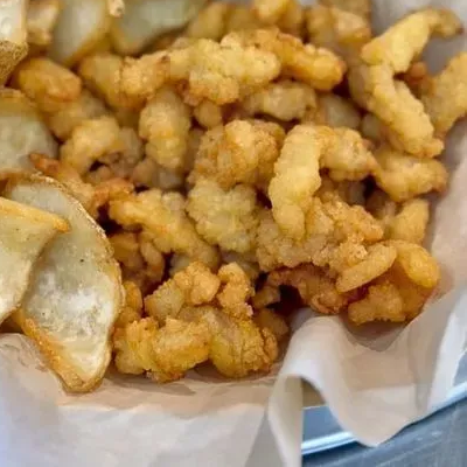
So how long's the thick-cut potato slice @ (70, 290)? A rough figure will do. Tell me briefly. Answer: 63 mm or so.
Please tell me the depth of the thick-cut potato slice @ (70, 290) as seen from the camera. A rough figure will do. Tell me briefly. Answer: Around 417 mm.
